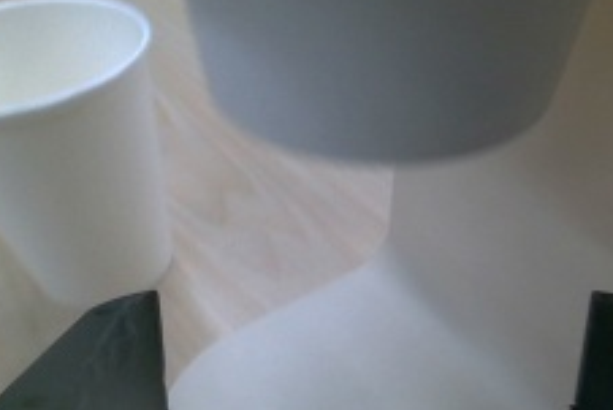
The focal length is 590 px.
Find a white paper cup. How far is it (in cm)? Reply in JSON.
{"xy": [17, 85], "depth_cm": 21.2}
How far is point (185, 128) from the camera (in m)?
0.308
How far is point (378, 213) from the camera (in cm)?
25.7
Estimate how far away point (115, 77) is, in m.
0.167
